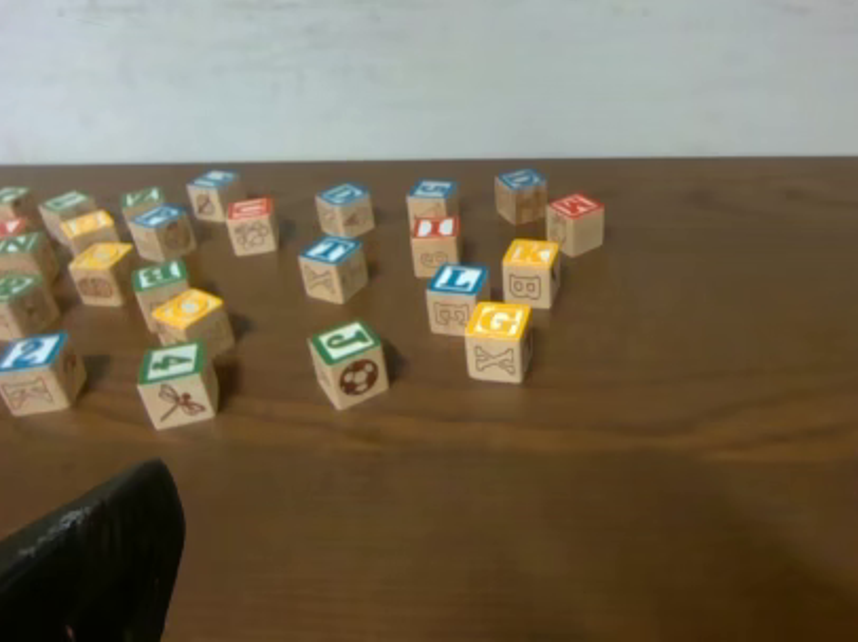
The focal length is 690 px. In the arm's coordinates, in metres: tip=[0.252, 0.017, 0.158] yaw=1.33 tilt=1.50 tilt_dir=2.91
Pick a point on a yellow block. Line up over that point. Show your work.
Yellow block: pixel (499, 322)
Going straight down, the gripper lands: below the picture
Gap right in the picture ≈ -0.012 m
Gap up in the picture ≈ 0.231 m
Picture right, in the arm's axes = (cos(yaw), sin(yaw)) = (cos(1.33), sin(1.33)) = (0.238, 0.971)
Picture up, in the arm's axes = (-sin(yaw), cos(yaw)) = (-0.971, 0.238)
Move = gap right × picture right + gap up × picture up = -0.012 × (0.238, 0.971) + 0.231 × (-0.971, 0.238) = (-0.227, 0.043) m
Target = tip + move = (0.252, 0.017) + (-0.227, 0.043) = (0.025, 0.060) m
Distance to move = √((-0.227)² + 0.043²) = 0.231 m
Lined up to begin with (within 0.02 m)? 0.231 ≥ 0.02, so no
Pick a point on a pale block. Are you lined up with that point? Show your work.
Pale block: pixel (343, 347)
Going straight down, the gripper lands: below the picture
Gap right in the picture ≈ -0.092 m
Gap up in the picture ≈ 0.213 m
Picture right, in the arm's axes = (cos(yaw), sin(yaw)) = (cos(1.33), sin(1.33)) = (0.238, 0.971)
Picture up, in the arm's axes = (-sin(yaw), cos(yaw)) = (-0.971, 0.238)
Move = gap right × picture right + gap up × picture up = -0.092 × (0.238, 0.971) + 0.213 × (-0.971, 0.238) = (-0.229, -0.039) m
Target = tip + move = (0.252, 0.017) + (-0.229, -0.039) = (0.023, -0.022) m
Distance to move = √((-0.229)² + (-0.039)²) = 0.232 m
Lined up (within 0.02 m)? 0.232 ≥ 0.02, so no
